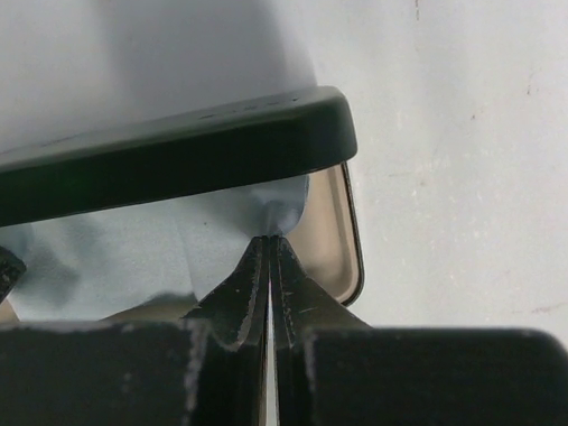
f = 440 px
**Question:** What is the true 3D distance from the pale blue cloth at <123, 252> to the lid at <134, 163>? Tell me briefly.
**Answer:** roughly 86mm

**Question:** Estimate the distance that separates the spot at <545, 192> and the spot at <85, 231>. Tell me briefly.
**Answer:** Straight line: 176mm.

**Question:** I need to know if the pale blue cloth at <123, 252> is closer than 70mm to the camera. Write 1 for yes and 0 for no.
**Answer:** 0

**Question:** Let me know the depth of the spot at <122, 309>. Tell me briefly.
**Answer:** It's roughly 183mm from the lens.

**Question:** Tell me whether the spot at <545, 192> is closer to the camera than the lid at <134, 163>. Write 1 for yes and 0 for no.
**Answer:** 0

**Question:** The spot at <346, 124> or the spot at <14, 342>, farther from camera? Tell me briefly.
**Answer:** I'd go with the spot at <346, 124>.

**Question:** What distance separates the spot at <85, 231> from the camera? Tell me briefly.
**Answer:** Somewhere near 167mm.

**Question:** Is the spot at <389, 261> set back farther from the camera than the spot at <424, 359>? Write 1 for yes and 0 for no.
**Answer:** 1

